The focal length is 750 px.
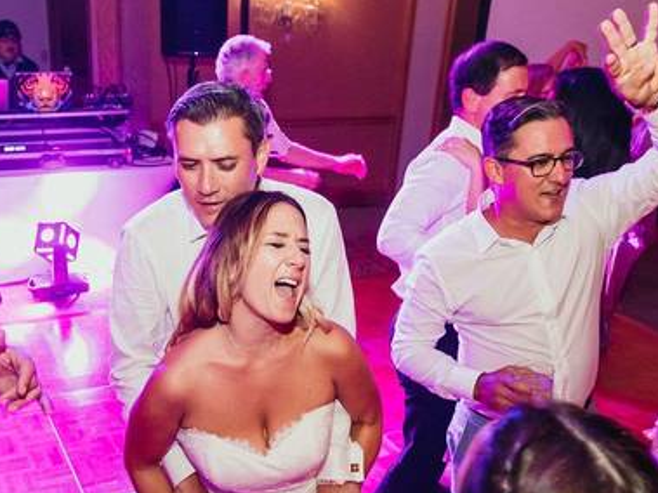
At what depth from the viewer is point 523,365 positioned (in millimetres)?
2480

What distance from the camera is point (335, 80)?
815 cm

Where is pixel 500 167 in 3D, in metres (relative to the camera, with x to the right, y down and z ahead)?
(0.52, -0.23, 2.47)

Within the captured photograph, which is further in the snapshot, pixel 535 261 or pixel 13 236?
pixel 13 236

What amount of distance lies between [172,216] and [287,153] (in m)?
2.82

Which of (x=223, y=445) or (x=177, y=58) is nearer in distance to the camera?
(x=223, y=445)

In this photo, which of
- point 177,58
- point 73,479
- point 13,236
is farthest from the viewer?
point 177,58

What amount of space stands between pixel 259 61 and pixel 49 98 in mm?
2159

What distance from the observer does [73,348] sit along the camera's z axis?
4.89m

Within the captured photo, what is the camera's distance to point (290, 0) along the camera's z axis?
25.0 feet

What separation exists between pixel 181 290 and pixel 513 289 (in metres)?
1.05

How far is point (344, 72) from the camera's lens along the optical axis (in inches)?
322

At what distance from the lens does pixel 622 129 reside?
5898 millimetres

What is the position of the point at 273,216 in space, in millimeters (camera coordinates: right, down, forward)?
(-143, -66, 1846)

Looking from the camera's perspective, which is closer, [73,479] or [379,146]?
[73,479]

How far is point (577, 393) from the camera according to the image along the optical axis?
256cm

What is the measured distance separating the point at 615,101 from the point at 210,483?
5.00 meters

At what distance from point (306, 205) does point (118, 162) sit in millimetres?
3630

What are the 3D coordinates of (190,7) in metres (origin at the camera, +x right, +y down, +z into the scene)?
(-1.16, -1.90, 6.32)

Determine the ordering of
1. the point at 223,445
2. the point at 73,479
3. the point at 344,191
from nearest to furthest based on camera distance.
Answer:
1. the point at 223,445
2. the point at 73,479
3. the point at 344,191

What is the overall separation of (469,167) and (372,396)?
1664mm

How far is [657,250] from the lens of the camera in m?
8.09

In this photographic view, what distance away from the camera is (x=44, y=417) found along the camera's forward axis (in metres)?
3.90
